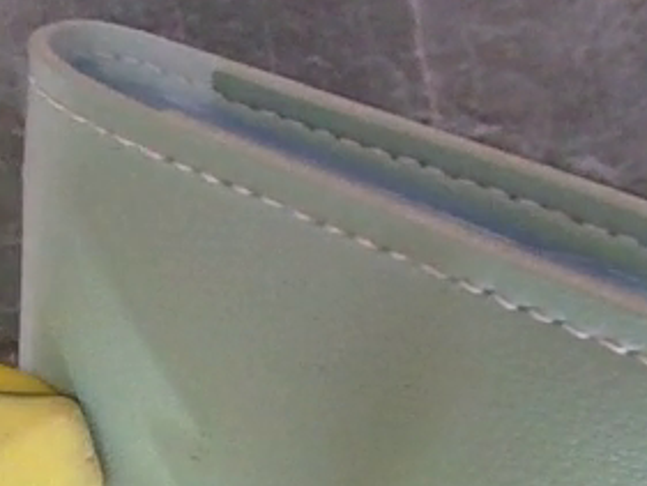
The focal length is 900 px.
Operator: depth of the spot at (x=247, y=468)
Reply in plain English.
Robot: 0.09 meters or so.
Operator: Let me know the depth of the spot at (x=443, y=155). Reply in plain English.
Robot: Its depth is about 0.08 meters.
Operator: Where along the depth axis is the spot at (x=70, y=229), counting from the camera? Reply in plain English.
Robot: That's 0.09 meters.
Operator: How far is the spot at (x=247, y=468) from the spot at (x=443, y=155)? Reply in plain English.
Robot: Straight line: 0.04 meters.
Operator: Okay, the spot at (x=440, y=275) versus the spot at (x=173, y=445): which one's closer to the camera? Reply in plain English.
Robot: The spot at (x=440, y=275) sits closer.
